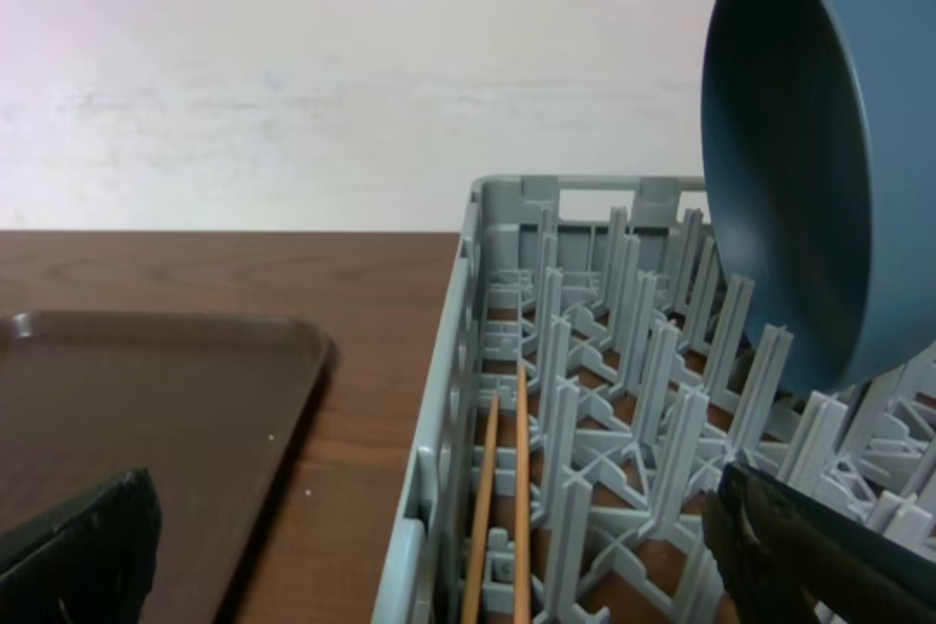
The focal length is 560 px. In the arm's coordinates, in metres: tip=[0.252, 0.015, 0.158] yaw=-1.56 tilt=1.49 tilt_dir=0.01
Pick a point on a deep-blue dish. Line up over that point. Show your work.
Deep-blue dish: at (846, 174)
Going straight down, the gripper lands: below the picture
Gap right in the picture ≈ 0.206 m
Gap up in the picture ≈ 0.208 m
Picture right, in the arm's axes = (cos(yaw), sin(yaw)) = (cos(-1.56), sin(-1.56)) = (0.011, -1.000)
Picture up, in the arm's axes = (-sin(yaw), cos(yaw)) = (1.000, 0.011)
Move = gap right * picture right + gap up * picture up = 0.206 * (0.011, -1.000) + 0.208 * (1.000, 0.011) = (0.210, -0.204) m
Goal = tip + move = (0.252, 0.015) + (0.210, -0.204) = (0.462, -0.189) m
Length of the move = sqrt(0.210^2 + (-0.204)^2) = 0.293 m
Lined up to begin with (within 0.02 m)? 0.293 >= 0.02, so no
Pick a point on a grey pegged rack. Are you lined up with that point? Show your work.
Grey pegged rack: at (439, 435)
Going straight down, the gripper lands: below the picture
Gap right in the picture ≈ 0.001 m
Gap up in the picture ≈ 0.097 m
Picture right, in the arm's axes = (cos(yaw), sin(yaw)) = (cos(-1.56), sin(-1.56)) = (0.011, -1.000)
Picture up, in the arm's axes = (-sin(yaw), cos(yaw)) = (1.000, 0.011)
Move = gap right * picture right + gap up * picture up = 0.001 * (0.011, -1.000) + 0.097 * (1.000, 0.011) = (0.097, 0.000) m
Goal = tip + move = (0.252, 0.015) + (0.097, 0.000) = (0.349, 0.015) m
Length of the move = sqrt(0.097^2 + 0.000^2) = 0.097 m
Lined up (within 0.02 m)? 0.097 >= 0.02, so no
